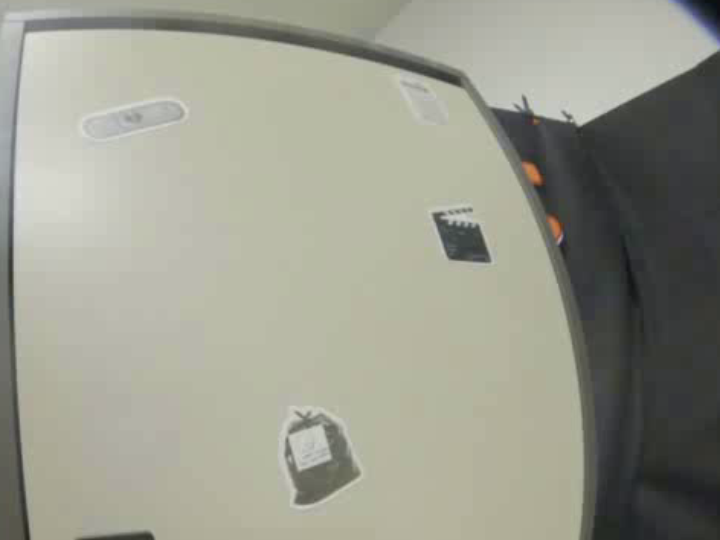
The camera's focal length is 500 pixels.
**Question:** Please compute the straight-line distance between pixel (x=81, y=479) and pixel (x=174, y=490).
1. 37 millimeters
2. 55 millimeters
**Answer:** 1.

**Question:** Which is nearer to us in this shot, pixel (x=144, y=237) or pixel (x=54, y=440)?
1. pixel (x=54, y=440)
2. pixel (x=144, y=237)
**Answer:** 1.

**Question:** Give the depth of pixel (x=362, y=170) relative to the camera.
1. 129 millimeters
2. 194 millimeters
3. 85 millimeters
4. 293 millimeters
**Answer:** 4.

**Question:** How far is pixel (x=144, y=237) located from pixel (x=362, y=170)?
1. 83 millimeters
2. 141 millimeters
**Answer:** 2.

